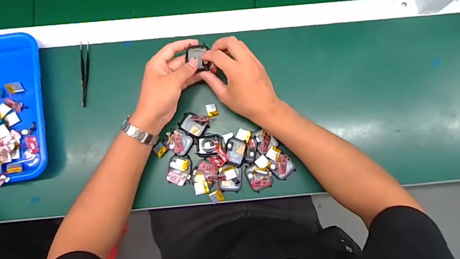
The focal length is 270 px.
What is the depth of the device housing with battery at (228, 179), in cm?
44.8
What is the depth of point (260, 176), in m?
0.439
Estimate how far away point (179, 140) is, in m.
0.453
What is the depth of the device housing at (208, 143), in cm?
45.6
